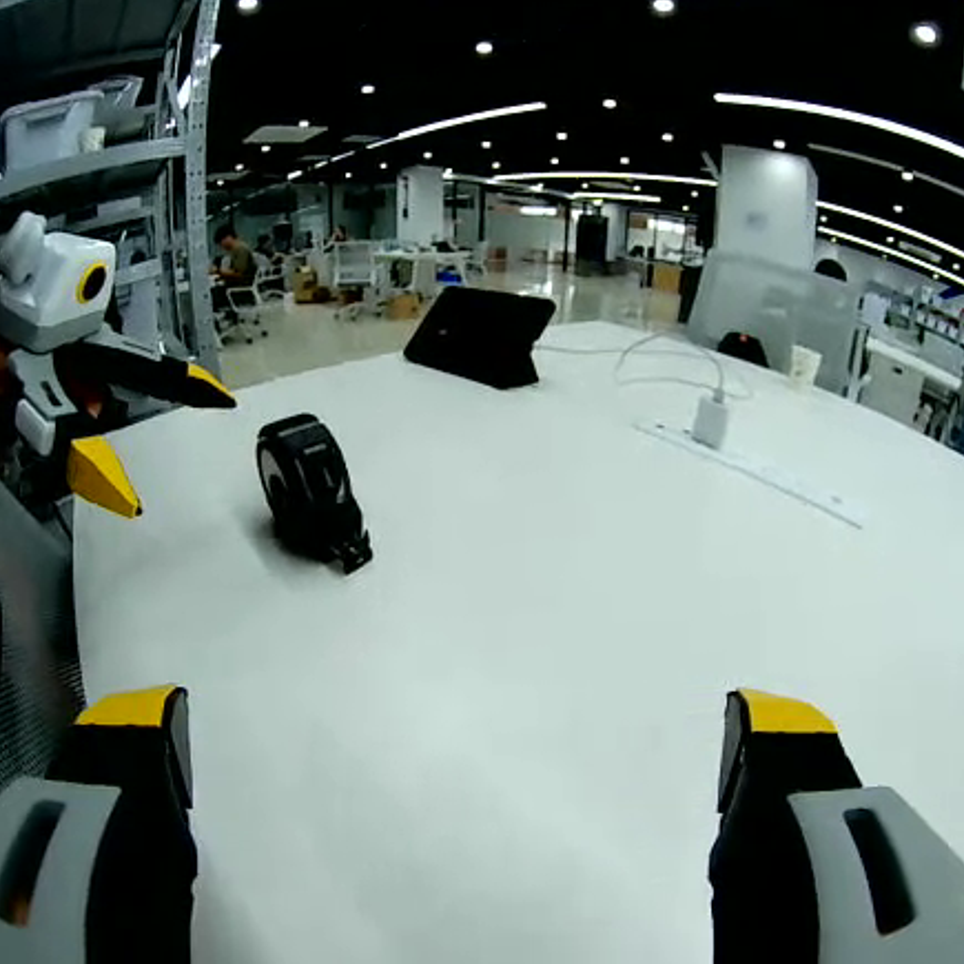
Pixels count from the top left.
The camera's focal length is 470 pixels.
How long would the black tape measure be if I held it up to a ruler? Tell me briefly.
Best guess, 100 mm.
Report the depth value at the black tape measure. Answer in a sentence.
That's 291 mm.
